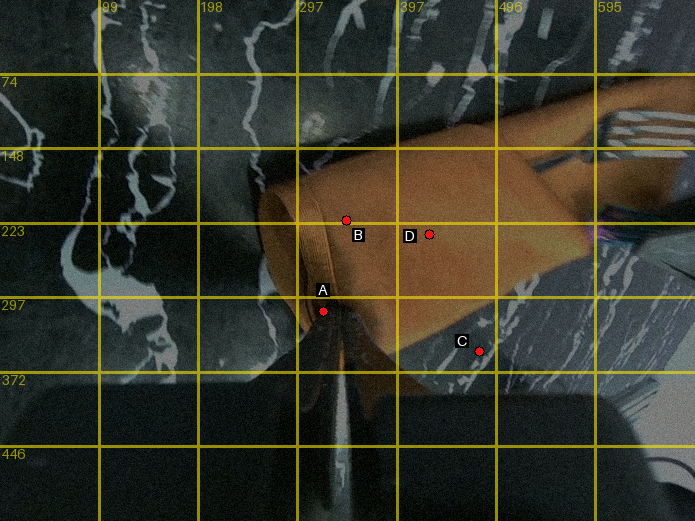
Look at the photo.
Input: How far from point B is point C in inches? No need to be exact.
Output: 7 inches
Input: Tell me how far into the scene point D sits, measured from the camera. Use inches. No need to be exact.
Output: 6 inches
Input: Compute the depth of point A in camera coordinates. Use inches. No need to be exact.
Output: 5 inches
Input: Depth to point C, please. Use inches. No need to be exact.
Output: 10 inches
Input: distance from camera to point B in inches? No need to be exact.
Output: 5 inches
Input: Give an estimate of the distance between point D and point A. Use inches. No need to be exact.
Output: 2 inches
